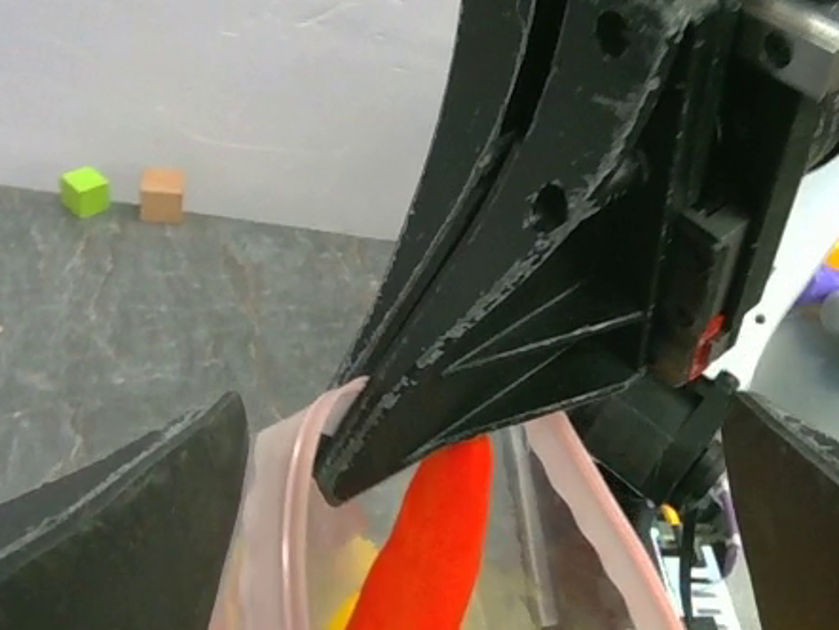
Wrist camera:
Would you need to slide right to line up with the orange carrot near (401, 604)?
No.
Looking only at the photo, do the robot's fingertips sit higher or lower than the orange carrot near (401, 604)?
Higher.
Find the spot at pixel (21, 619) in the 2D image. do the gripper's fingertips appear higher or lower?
Higher.
